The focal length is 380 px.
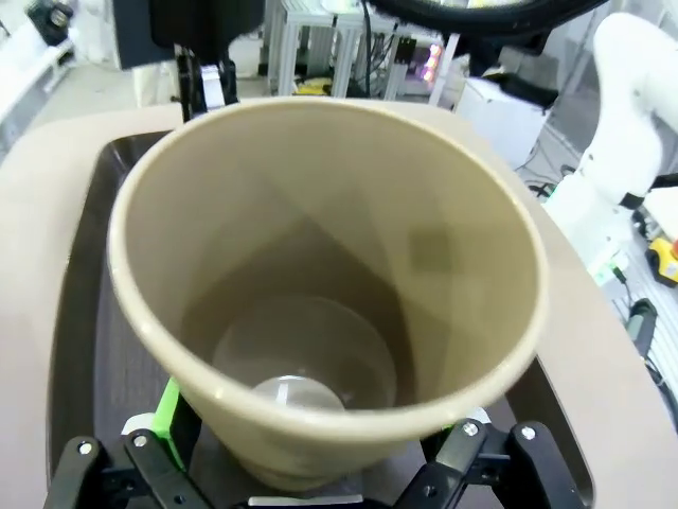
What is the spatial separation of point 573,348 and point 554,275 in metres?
0.078

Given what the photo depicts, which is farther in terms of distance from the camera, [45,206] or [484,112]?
[484,112]

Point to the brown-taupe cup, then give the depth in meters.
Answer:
[319,266], 0.153 meters

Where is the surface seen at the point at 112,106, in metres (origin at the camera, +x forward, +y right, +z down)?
(2.024, -1.379, -0.988)

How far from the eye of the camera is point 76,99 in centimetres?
206.8

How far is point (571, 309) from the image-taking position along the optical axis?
11.52 inches

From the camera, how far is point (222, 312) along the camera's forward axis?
0.487ft

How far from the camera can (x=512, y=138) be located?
1891 millimetres

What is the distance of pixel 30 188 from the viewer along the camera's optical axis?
288 mm

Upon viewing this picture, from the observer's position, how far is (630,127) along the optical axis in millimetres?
371

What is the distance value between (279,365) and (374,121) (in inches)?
4.32

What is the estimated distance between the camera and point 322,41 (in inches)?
77.94

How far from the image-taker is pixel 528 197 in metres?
0.392

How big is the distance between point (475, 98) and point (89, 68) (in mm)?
2895

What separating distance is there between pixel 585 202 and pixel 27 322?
646mm

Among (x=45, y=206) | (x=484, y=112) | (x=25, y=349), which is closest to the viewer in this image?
(x=25, y=349)

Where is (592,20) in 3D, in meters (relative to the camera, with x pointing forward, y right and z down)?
(2.154, 2.142, -1.979)

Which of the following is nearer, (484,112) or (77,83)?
(484,112)
